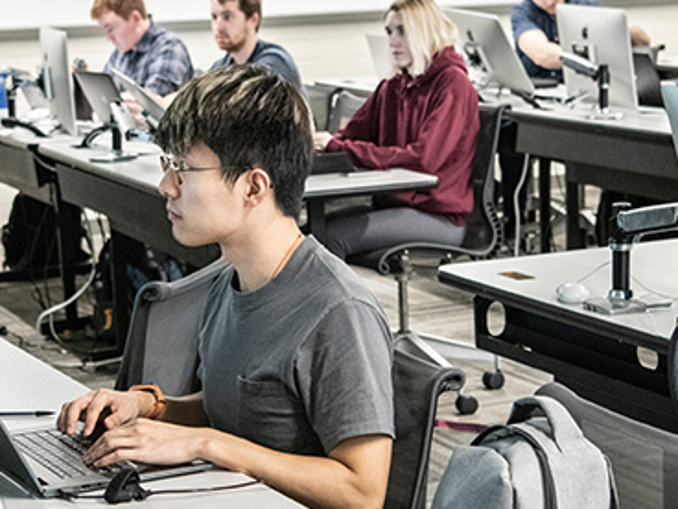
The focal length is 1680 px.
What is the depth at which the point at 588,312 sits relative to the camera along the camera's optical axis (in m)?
3.08

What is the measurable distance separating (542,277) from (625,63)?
3.00 metres

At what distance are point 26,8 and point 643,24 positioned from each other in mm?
3480

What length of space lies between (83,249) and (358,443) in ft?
15.6

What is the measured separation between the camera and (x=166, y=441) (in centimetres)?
219

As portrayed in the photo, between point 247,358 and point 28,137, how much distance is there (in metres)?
3.99

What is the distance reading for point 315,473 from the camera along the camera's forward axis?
2157 mm

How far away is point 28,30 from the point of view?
809cm

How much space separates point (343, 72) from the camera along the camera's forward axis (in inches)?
347

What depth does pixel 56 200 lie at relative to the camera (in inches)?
231

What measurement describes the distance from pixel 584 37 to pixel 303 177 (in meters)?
4.37

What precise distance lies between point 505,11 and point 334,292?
7.12 meters

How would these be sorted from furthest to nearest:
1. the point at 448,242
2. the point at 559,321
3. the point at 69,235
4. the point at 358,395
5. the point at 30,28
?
the point at 30,28 → the point at 69,235 → the point at 448,242 → the point at 559,321 → the point at 358,395

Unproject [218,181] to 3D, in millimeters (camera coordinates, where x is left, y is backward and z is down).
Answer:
(160, -2245, -97)

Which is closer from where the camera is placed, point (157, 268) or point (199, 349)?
point (199, 349)

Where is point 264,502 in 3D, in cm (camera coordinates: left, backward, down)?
(9, -211, 31)

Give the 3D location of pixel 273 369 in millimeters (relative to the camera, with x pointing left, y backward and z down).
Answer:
(86, -2218, 152)

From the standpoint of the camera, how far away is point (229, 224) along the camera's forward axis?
225 centimetres

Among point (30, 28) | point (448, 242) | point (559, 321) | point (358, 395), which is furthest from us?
point (30, 28)

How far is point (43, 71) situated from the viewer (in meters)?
6.25

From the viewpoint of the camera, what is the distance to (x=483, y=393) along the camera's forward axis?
502 cm

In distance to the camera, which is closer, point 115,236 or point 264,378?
point 264,378

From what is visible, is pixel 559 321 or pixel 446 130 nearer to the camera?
pixel 559 321
